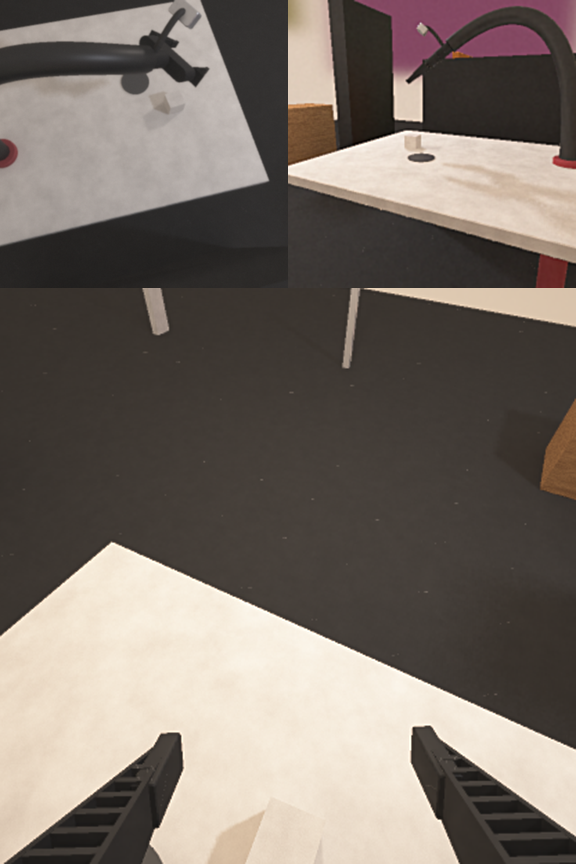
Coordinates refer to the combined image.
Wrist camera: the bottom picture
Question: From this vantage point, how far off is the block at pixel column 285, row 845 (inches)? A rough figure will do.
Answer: 12 inches

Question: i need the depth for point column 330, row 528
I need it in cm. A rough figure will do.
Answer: 157 centimeters

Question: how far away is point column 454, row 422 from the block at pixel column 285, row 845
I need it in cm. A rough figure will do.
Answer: 234 centimeters

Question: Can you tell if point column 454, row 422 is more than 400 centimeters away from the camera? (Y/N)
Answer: N

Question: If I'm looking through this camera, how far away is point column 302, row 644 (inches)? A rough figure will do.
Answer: 19 inches

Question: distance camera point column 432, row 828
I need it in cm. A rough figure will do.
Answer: 36 centimeters

